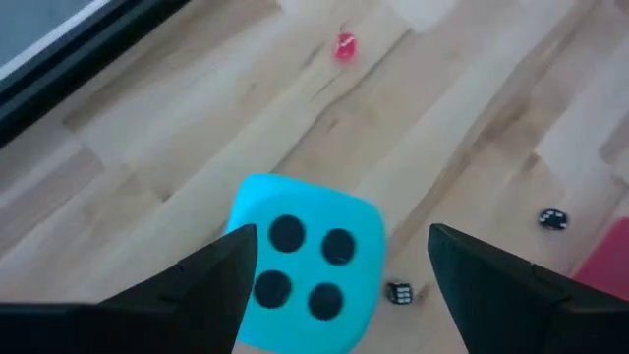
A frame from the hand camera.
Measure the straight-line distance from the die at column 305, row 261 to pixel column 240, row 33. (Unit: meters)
0.179 meters
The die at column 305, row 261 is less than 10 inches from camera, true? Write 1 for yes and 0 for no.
1
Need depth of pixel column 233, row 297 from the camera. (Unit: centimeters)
8.2 centimeters
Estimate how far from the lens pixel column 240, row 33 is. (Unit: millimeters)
236 millimeters
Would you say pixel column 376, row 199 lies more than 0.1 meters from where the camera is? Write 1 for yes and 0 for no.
1
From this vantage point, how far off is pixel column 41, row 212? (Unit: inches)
8.0 inches
